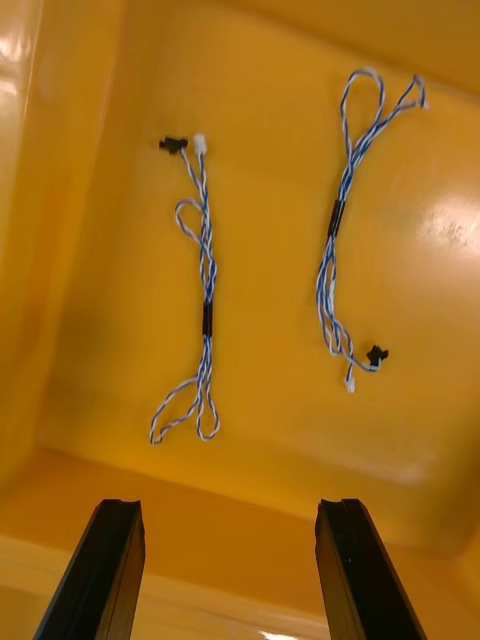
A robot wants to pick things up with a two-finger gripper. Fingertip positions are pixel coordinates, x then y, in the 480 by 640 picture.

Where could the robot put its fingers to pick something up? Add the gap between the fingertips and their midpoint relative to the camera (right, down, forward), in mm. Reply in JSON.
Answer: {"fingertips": [[348, 355], [400, 358]], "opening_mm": 31, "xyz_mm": [84, 22, 231]}

